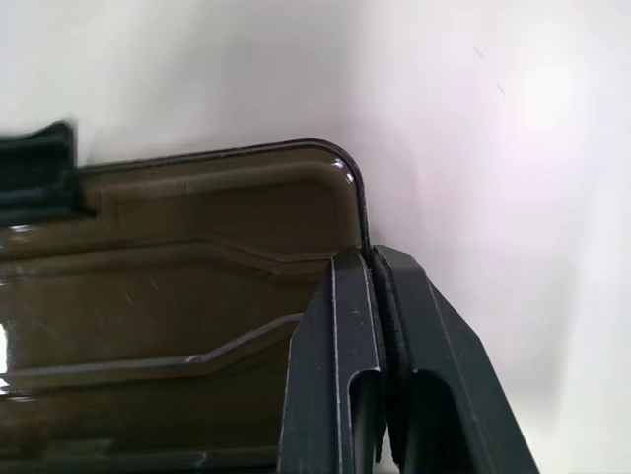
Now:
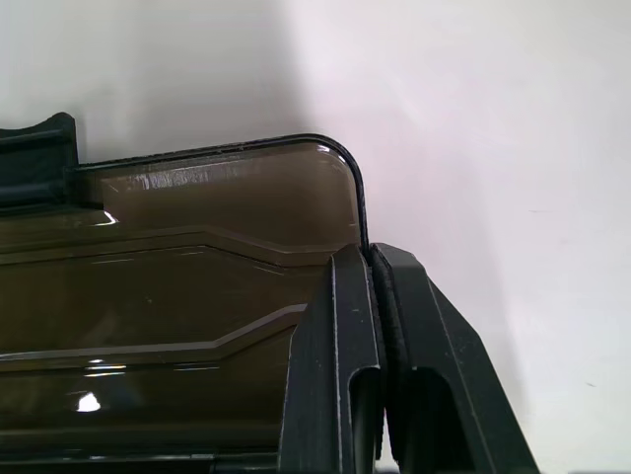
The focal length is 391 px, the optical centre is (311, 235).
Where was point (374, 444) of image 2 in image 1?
on the gripper
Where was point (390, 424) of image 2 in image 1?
on the gripper
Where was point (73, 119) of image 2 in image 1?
moved
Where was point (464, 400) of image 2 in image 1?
on the gripper
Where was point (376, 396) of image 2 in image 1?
on the gripper
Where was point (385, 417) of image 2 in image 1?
on the gripper
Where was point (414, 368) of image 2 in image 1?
on the gripper
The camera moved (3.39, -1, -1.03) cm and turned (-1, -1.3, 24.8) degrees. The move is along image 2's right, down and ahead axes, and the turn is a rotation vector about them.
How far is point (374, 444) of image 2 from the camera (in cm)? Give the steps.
In image 1: it moves with the camera, so can't triangulate
Estimated depth ≈ 6.2 cm
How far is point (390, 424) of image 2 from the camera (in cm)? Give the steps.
In image 1: it moves with the camera, so can't triangulate
Estimated depth ≈ 6.5 cm
